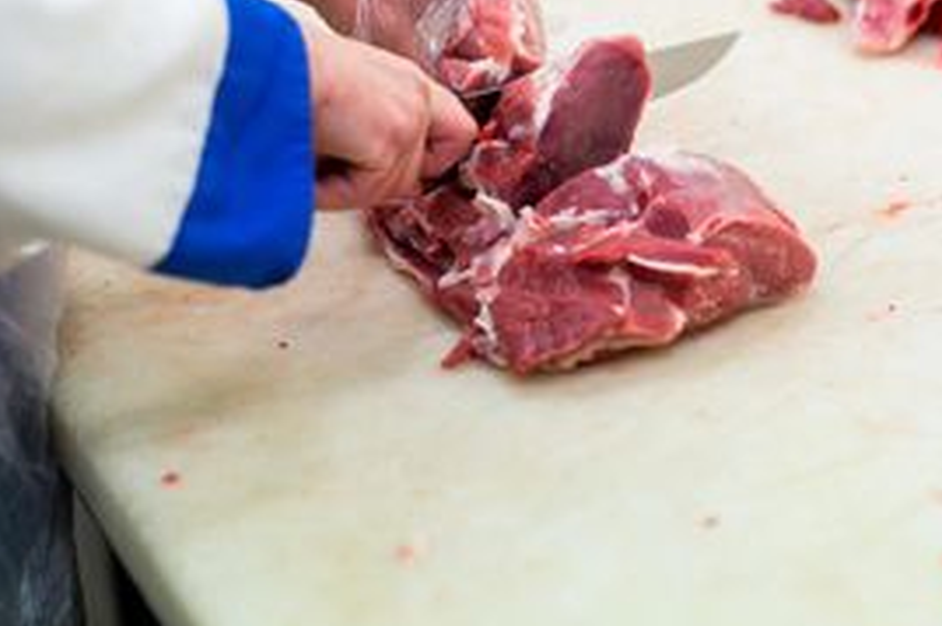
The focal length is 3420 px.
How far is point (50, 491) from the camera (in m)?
1.54
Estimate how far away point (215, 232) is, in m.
1.42
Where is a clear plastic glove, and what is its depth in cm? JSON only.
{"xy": [449, 5], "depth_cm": 169.6}
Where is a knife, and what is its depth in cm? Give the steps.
Pixel: (656, 61)
Edge pixels: (467, 103), (740, 36)
Size in pixels = √((740 − 467)² + (103 − 36)²) = 281 px
True size ≈ 14.7 cm
Distance = focal length × true size ÷ size in pixels = 3420 × 14.7 ÷ 281 = 178.9 cm
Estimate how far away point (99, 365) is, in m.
1.55
